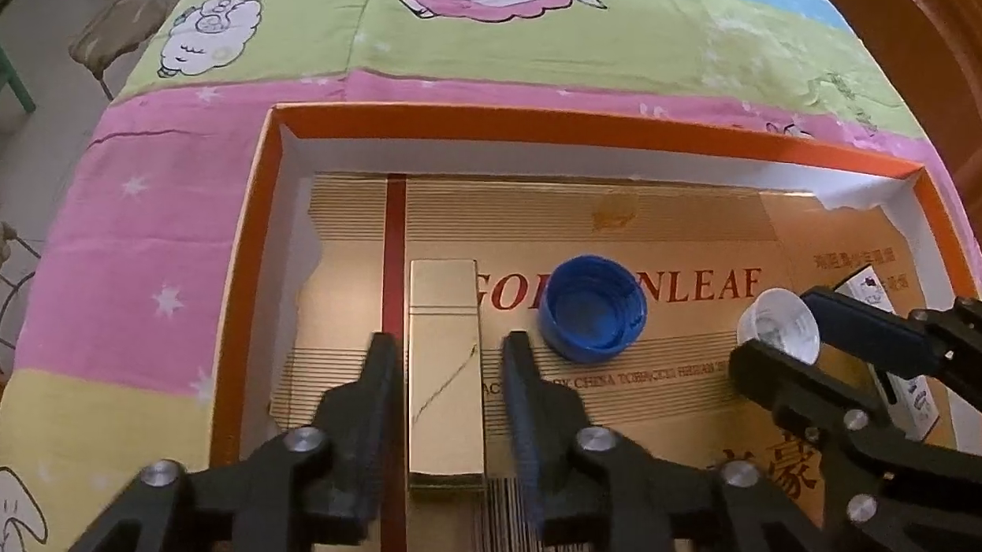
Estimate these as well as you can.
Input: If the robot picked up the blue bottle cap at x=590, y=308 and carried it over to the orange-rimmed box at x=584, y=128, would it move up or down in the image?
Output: up
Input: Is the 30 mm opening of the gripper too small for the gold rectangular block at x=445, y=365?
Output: no
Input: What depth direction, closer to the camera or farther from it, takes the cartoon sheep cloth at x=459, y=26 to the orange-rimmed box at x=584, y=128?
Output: closer
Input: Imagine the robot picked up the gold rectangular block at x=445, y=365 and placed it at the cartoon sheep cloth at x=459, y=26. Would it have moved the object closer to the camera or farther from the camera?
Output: farther
